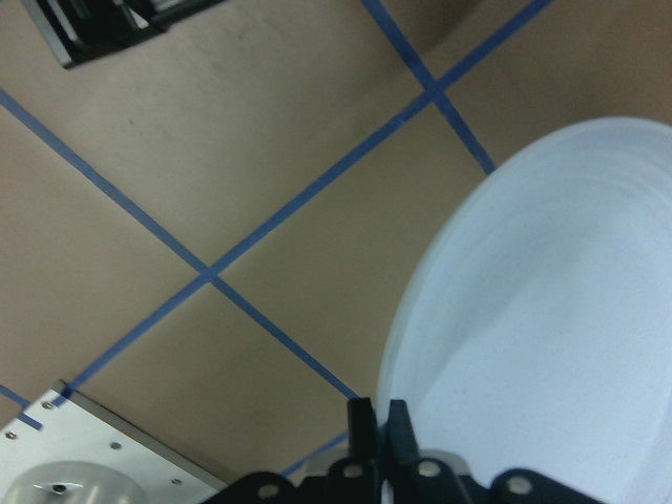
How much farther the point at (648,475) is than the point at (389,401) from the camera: 6.6 cm.
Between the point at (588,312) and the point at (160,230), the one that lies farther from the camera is the point at (160,230).
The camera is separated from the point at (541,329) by 19.2 cm.
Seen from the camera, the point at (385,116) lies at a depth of 37.3 cm.
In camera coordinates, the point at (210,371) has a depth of 47.9 cm.
